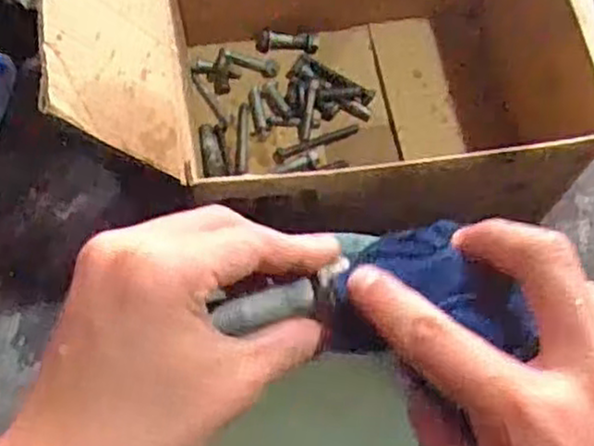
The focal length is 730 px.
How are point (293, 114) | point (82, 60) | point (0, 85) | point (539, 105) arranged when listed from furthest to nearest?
point (293, 114), point (539, 105), point (0, 85), point (82, 60)

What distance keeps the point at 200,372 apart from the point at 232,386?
0.048 feet

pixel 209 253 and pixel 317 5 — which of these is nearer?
pixel 209 253

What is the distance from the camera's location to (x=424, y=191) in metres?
0.681

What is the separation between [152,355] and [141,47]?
0.465m

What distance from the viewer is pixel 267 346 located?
0.268 meters

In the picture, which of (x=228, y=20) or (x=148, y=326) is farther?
(x=228, y=20)

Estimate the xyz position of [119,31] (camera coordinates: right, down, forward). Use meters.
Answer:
(-0.151, -0.162, 0.625)

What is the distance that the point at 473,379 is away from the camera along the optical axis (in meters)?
0.222

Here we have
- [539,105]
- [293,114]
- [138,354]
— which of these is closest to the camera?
[138,354]

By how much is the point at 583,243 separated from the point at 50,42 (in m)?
0.618

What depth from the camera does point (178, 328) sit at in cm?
24.2

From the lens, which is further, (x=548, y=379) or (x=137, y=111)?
(x=137, y=111)

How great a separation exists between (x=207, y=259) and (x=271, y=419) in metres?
0.561

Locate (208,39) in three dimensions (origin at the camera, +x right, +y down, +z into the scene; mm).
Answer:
(-112, -232, 928)

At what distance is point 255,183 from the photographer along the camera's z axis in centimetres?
65.2

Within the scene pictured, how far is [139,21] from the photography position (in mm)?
660

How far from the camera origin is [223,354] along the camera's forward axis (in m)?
0.252

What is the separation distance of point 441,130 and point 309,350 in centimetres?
64.9

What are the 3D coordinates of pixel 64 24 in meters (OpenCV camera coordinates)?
(-0.178, -0.152, 0.563)

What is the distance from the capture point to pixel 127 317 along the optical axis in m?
0.236

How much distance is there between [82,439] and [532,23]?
2.343 ft

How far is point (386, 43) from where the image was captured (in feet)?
3.100
